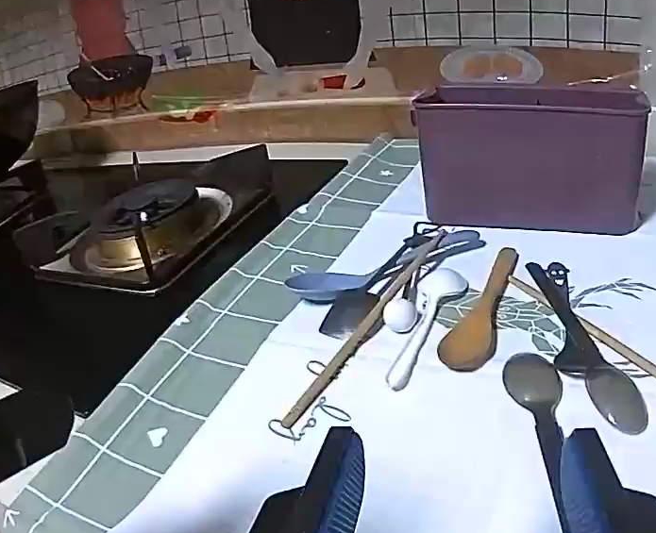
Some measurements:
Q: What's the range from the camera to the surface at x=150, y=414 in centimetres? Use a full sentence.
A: The camera is separated from the surface at x=150, y=414 by 34.9 cm.
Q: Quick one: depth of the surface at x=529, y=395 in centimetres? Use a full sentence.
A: The surface at x=529, y=395 is at a depth of 30.1 cm.
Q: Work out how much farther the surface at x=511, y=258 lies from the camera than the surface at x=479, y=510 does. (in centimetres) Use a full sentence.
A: The additional distance from the camera to the surface at x=511, y=258, beyond the surface at x=479, y=510, is 17.7 cm.
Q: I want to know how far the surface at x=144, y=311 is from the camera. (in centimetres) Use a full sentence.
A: The surface at x=144, y=311 appears at a camera distance of 45.7 cm.
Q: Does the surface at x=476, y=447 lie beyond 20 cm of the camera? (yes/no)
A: Yes.
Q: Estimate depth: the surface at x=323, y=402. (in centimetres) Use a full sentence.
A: Measured from the camera, the surface at x=323, y=402 is 33.6 cm away.
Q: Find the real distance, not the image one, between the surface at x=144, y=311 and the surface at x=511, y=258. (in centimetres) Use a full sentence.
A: A string stretched from the surface at x=144, y=311 to the surface at x=511, y=258 would measure 29.2 cm.
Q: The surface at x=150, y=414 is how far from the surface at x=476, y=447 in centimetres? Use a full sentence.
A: The surface at x=150, y=414 lies at a distance from the surface at x=476, y=447 of about 20.1 cm.
